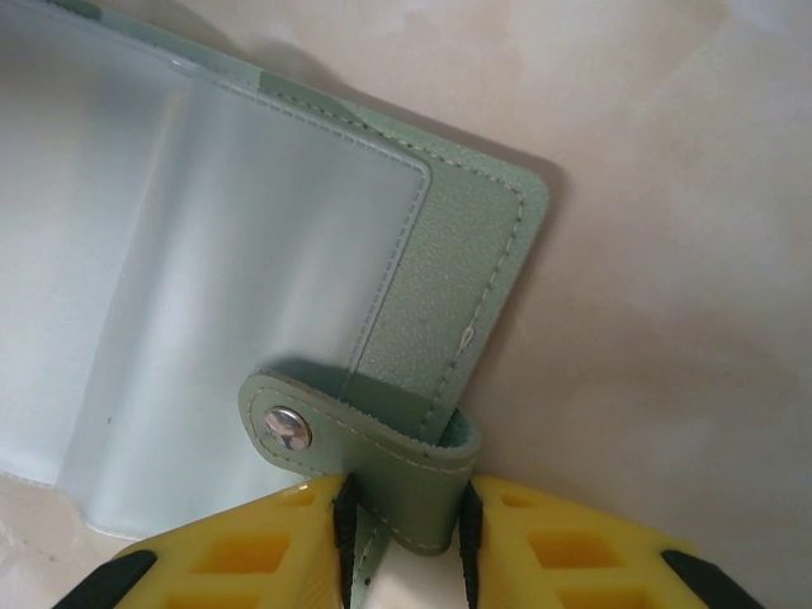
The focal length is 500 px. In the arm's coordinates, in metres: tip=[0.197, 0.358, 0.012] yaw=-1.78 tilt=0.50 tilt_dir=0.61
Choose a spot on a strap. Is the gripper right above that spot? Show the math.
Strap: at (412, 481)
Where the gripper would land: (409, 498)
Offset right in the image ≈ 0.003 m
Offset up in the image ≈ 0.008 m
Image right, in the arm's axes = (cos(yaw), sin(yaw)) = (cos(-1.78), sin(-1.78)) = (-0.208, -0.978)
Image up, in the arm's axes = (-sin(yaw), cos(yaw)) = (0.978, -0.208)
Move = offset right * image right + offset up * image up = 0.003 * (-0.208, -0.978) + 0.008 * (0.978, -0.208) = (0.007, -0.005) m
Target = tip + move = (0.197, 0.358) + (0.007, -0.005) = (0.204, 0.353) m
Length of the move = sqrt(0.007^2 + (-0.005)^2) = 0.009 m
Lined up (within 0.02 m)? 0.009 < 0.02, so yes
